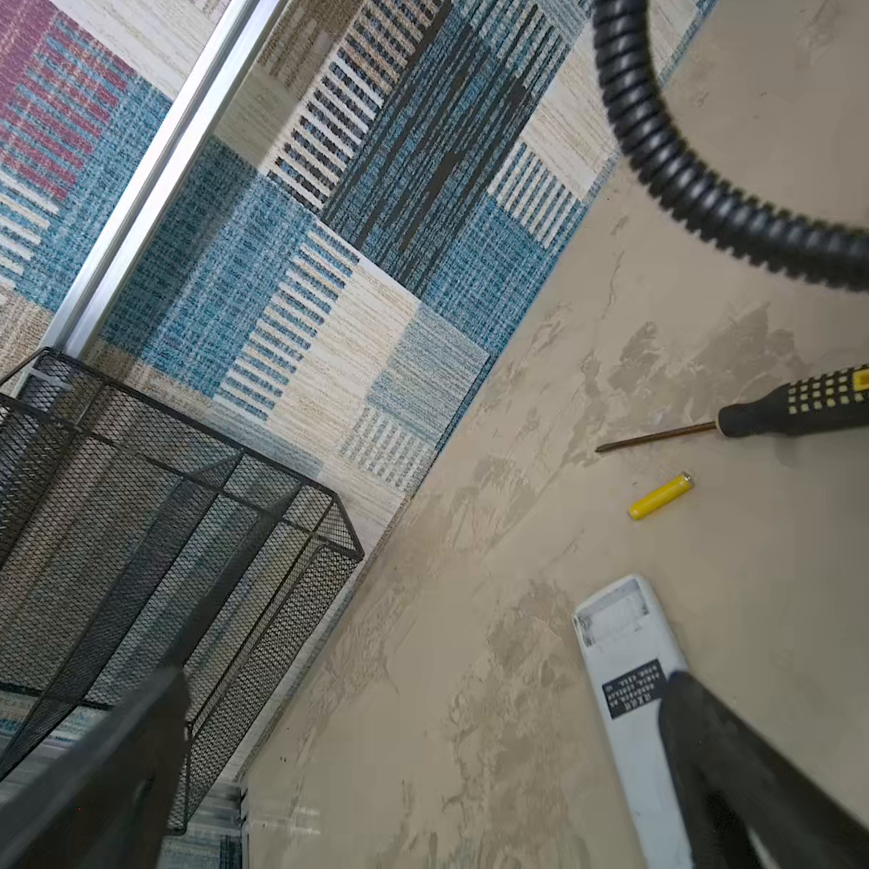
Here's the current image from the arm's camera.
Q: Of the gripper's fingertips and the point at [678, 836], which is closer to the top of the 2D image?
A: The gripper's fingertips.
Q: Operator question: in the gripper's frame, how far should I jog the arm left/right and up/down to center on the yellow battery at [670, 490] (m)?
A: 0.165 m right, 0.091 m down.
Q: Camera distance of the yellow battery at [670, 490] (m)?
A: 0.313 m.
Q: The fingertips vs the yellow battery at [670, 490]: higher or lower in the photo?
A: Lower.
